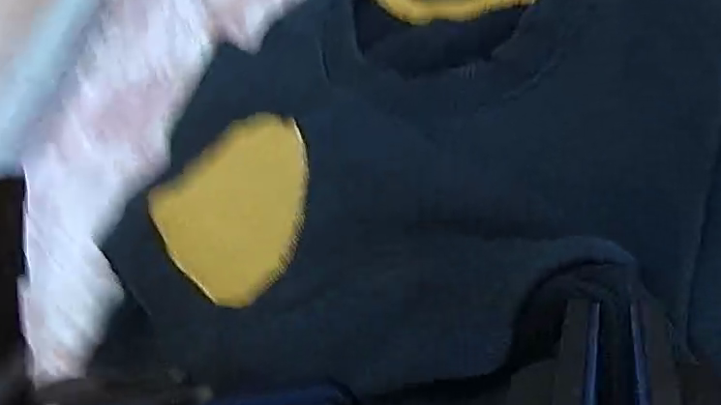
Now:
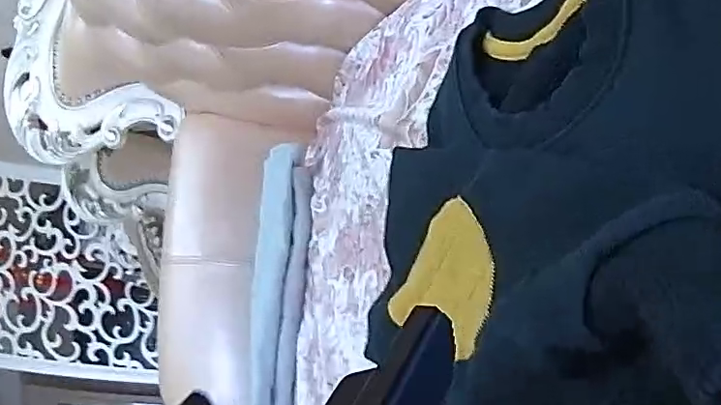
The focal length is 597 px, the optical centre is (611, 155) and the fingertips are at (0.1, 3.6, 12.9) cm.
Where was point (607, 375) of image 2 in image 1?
[460, 401]
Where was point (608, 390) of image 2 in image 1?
out of view
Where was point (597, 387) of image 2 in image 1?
out of view
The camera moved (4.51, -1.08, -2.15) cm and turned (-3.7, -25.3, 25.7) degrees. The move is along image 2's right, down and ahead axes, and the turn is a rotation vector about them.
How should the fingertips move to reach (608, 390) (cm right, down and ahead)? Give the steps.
Same point in image 1: out of view, so can't triangulate
Depth by eye ≈ 15.3 cm
Right of the camera ≈ -0.1 cm
Down from the camera ≈ 6.4 cm
Offset = (right, down, depth) - fingertips = (-0.1, 6.4, 15.3) - (0.1, 3.6, 12.9) = (-0.2, 2.8, 2.4) cm
Would closing now pinch that exact spot? no
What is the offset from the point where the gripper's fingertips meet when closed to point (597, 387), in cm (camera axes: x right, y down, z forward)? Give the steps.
Same point in image 1: out of view, so can't triangulate
Depth by eye ≈ 15.5 cm
Right of the camera ≈ -0.4 cm
Down from the camera ≈ 6.3 cm
Offset = (right, down, depth) - fingertips = (-0.4, 6.3, 15.5) - (0.1, 3.6, 12.9) = (-0.5, 2.7, 2.6) cm
Would closing now pinch that exact spot? no
